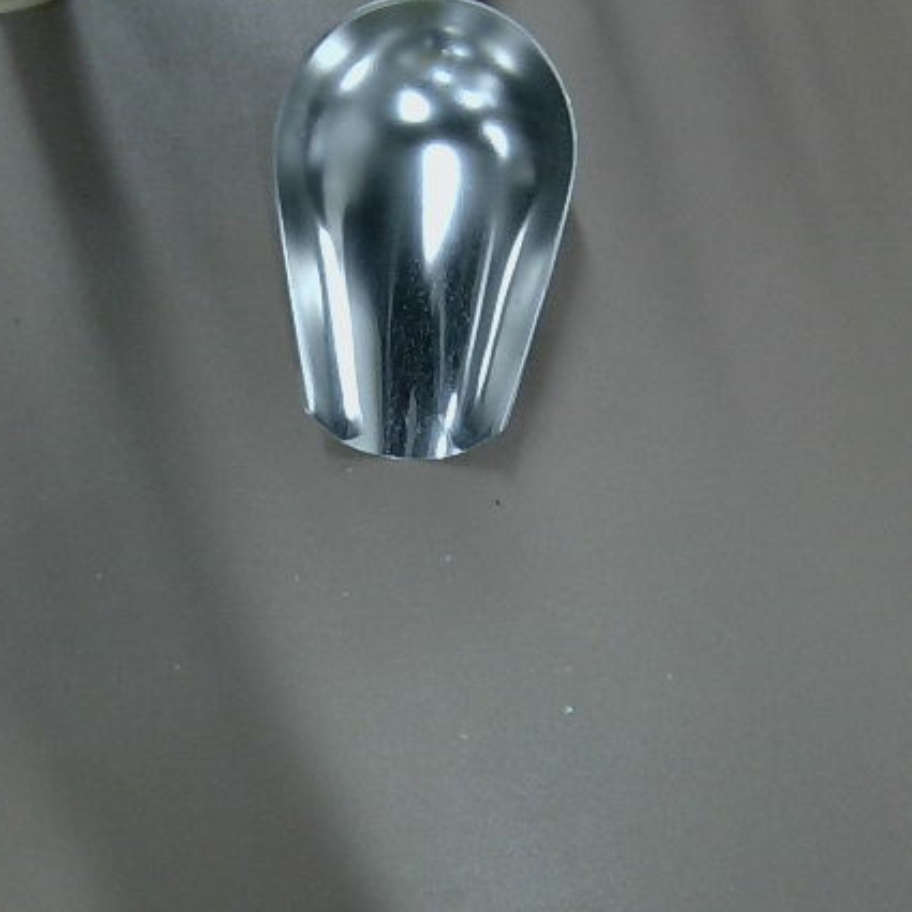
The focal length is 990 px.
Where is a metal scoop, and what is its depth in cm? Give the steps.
Location: (425, 140)
Opposite edges: (282, 222), (563, 222)
Size in pixels = 563 - 282 = 281 px
True size ≈ 9.2 cm
Depth = focal length × true size / size in pixels = 990 × 9.2 / 281 = 32.4 cm
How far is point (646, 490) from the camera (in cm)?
35.9
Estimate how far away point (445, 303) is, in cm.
33.4
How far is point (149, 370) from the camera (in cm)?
35.9
